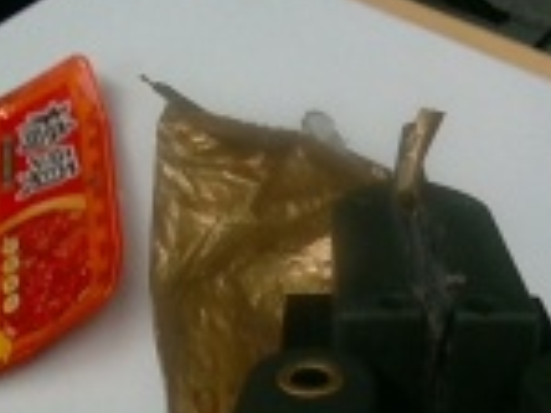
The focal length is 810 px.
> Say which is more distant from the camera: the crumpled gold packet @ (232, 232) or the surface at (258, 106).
Looks like the surface at (258, 106).
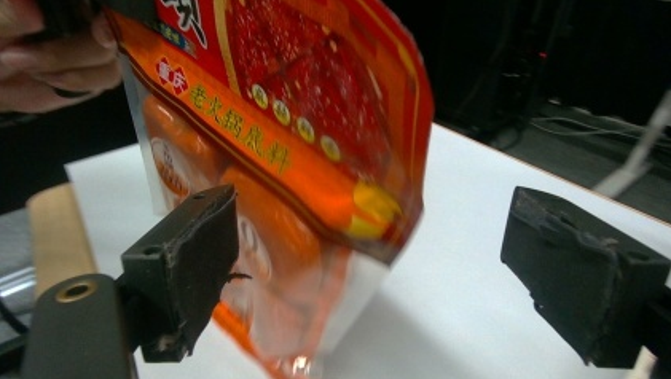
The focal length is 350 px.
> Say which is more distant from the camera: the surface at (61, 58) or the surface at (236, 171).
Looks like the surface at (61, 58).
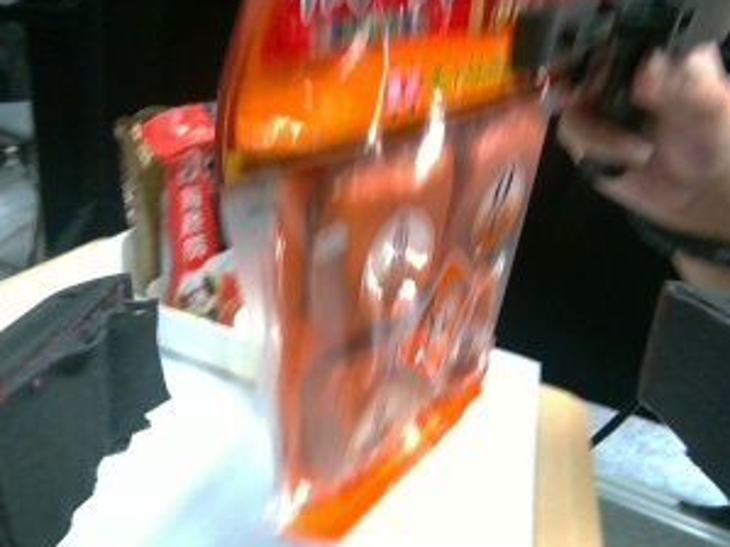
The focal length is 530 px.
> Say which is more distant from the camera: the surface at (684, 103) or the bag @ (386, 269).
Looks like the surface at (684, 103).
